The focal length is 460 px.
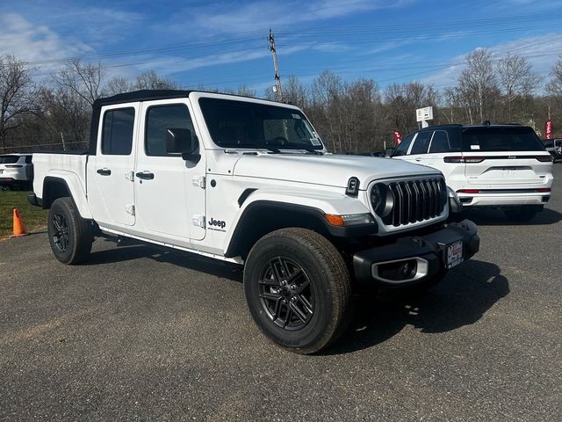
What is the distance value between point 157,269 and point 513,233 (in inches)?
222

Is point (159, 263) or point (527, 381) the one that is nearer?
point (527, 381)

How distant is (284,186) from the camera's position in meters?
3.54

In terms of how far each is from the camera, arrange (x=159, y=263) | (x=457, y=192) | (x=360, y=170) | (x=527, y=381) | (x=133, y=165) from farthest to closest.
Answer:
1. (x=457, y=192)
2. (x=159, y=263)
3. (x=133, y=165)
4. (x=360, y=170)
5. (x=527, y=381)

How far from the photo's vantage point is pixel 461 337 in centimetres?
359

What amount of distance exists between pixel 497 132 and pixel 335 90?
45.4 metres

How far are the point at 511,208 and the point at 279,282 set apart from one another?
6692mm

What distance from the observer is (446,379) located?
9.74 ft

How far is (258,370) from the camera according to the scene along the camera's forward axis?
10.5 ft

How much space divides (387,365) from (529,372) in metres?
0.90

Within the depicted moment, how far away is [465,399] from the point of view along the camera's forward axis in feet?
8.95

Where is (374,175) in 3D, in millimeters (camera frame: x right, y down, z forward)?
(682, -259, 3346)

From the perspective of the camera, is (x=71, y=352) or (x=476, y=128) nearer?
(x=71, y=352)

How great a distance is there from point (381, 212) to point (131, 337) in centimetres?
228

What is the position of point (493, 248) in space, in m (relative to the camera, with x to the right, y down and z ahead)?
(2.98, 0.53, 6.45)

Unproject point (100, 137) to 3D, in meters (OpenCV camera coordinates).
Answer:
(-2.12, -0.86, 5.39)

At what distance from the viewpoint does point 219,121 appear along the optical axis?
4.32m

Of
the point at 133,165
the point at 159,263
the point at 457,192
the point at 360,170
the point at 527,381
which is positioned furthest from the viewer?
the point at 457,192

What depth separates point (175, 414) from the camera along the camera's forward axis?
2701 mm

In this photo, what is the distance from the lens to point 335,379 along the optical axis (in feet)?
9.93

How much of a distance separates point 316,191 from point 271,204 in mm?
349

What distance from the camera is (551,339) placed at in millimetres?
3463

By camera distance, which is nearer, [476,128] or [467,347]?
[467,347]
